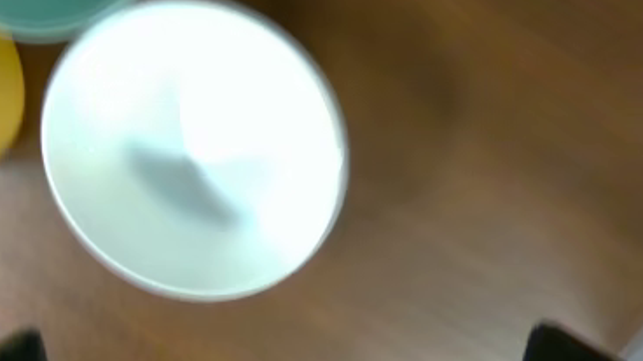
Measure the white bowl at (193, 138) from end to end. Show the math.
Physical span ≈ 12.7 cm
Edge pixels: (125, 10), (265, 289)
Span in pixels = √((265 − 125)² + (289 − 10)²) = 312 px
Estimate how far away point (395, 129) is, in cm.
26.5
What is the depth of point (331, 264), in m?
0.29
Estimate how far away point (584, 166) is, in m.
0.26
